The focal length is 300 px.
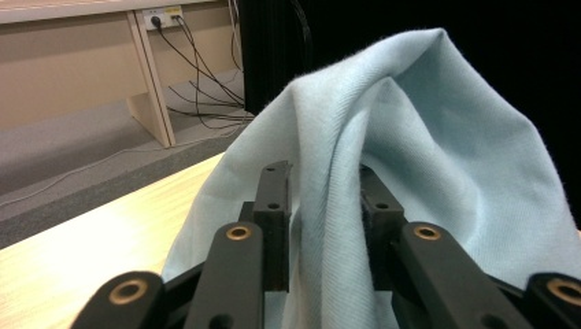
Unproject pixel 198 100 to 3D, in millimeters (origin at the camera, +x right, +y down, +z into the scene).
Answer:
(-627, -437, 2042)

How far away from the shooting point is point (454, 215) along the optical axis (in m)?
0.107

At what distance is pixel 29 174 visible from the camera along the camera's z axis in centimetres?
144.1

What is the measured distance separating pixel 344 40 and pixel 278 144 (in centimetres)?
114.1

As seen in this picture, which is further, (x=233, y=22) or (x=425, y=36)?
(x=233, y=22)

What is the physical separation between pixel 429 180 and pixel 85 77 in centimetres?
148.9

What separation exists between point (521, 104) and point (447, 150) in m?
0.880

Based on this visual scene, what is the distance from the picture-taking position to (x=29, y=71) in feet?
3.625

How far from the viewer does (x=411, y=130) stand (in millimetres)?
95

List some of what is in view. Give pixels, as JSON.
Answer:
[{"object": "fabric", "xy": [384, 180]}]

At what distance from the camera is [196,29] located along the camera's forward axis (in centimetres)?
142.2

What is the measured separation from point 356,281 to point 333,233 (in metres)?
0.011

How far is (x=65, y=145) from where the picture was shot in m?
1.648

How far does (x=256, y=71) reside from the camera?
1.341 m

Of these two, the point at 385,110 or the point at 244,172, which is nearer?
the point at 385,110

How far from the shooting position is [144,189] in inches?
14.31

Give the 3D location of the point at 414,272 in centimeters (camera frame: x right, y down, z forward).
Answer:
(2.6, 2.2, 6.0)

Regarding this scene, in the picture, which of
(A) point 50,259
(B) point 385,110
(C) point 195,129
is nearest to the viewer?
(B) point 385,110
